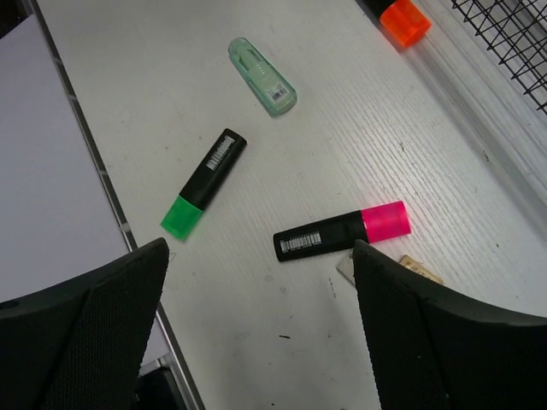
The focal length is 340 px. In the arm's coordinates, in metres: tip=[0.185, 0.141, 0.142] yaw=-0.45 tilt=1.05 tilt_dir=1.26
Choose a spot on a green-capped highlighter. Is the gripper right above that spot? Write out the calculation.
Green-capped highlighter: at (198, 192)
Where the gripper would land: (300, 253)
Gap right in the image ≈ -0.088 m
Gap up in the image ≈ 0.052 m
Image right, in the arm's axes = (cos(yaw), sin(yaw)) = (cos(-0.45), sin(-0.45)) = (0.900, -0.435)
Image up, in the arm's axes = (-sin(yaw), cos(yaw)) = (0.435, 0.900)
Move = gap right · image right + gap up · image up = -0.088 · (0.900, -0.435) + 0.052 · (0.435, 0.900) = (-0.057, 0.085) m
Goal = tip + move = (0.185, 0.141) + (-0.057, 0.085) = (0.128, 0.226) m
Length of the move = √((-0.057)² + 0.085²) = 0.102 m
Lined up (within 0.02 m)? 0.102 ≥ 0.02, so no
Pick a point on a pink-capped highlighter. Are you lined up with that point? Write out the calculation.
Pink-capped highlighter: at (382, 222)
Where the gripper would land: (300, 253)
Gap right in the image ≈ 0.062 m
Gap up in the image ≈ 0.023 m
Image right, in the arm's axes = (cos(yaw), sin(yaw)) = (cos(-0.45), sin(-0.45)) = (0.900, -0.435)
Image up, in the arm's axes = (-sin(yaw), cos(yaw)) = (0.435, 0.900)
Move = gap right · image right + gap up · image up = 0.062 · (0.900, -0.435) + 0.023 · (0.435, 0.900) = (0.066, -0.006) m
Goal = tip + move = (0.185, 0.141) + (0.066, -0.006) = (0.251, 0.135) m
Length of the move = √(0.066² + (-0.006)²) = 0.066 m
Lined up (within 0.02 m)? 0.066 ≥ 0.02, so no
